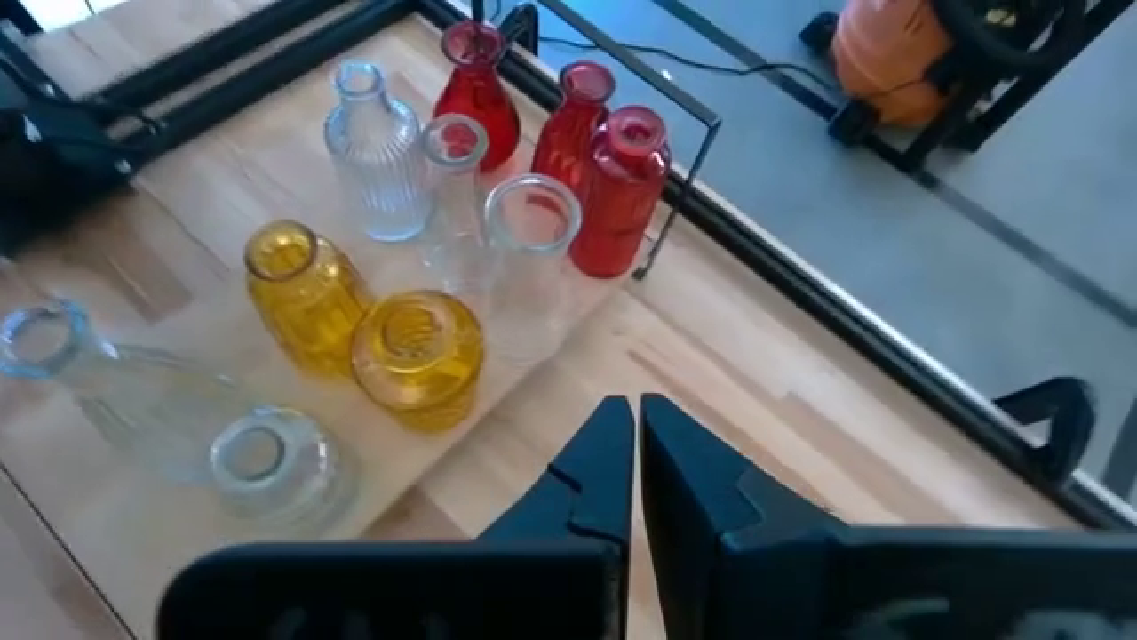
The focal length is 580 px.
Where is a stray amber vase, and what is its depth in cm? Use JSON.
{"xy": [310, 294], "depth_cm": 30.6}
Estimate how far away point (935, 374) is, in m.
0.477
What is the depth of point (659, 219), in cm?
52.5
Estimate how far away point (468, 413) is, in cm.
37.6
